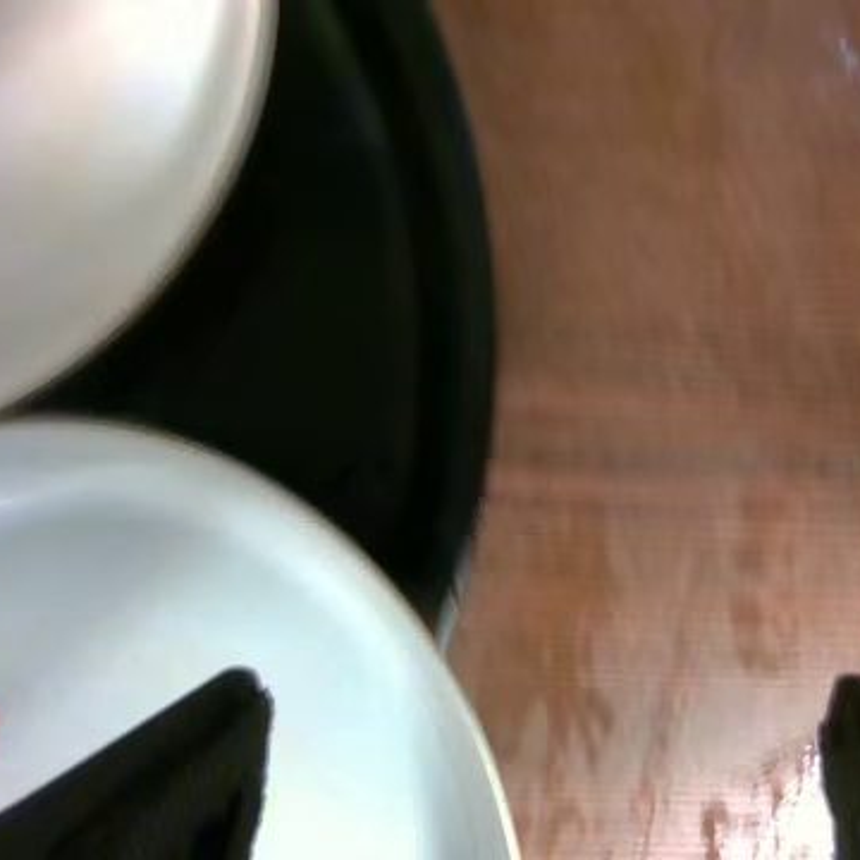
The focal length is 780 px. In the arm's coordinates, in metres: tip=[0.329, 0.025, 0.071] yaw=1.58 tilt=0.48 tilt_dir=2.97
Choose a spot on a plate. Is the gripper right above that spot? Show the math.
Plate: pixel (51, 564)
Spot straight below the gripper: (506, 594)
Error right in the picture ≈ -0.085 m
Error up in the picture ≈ 0.011 m
Picture right, in the arm's axes = (cos(yaw), sin(yaw)) = (cos(1.58), sin(1.58)) = (-0.009, 1.000)
Picture up, in the arm's axes = (-sin(yaw), cos(yaw)) = (-1.000, -0.009)
Move = error right · picture right + error up · picture up = -0.085 · (-0.009, 1.000) + 0.011 · (-1.000, -0.009) = (-0.010, -0.085) m
Target = tip + move = (0.329, 0.025) + (-0.010, -0.085) = (0.319, -0.060) m
Distance to move = √((-0.010)² + (-0.085)²) = 0.086 m
Lined up (within 0.02 m)? 0.086 ≥ 0.02, so no
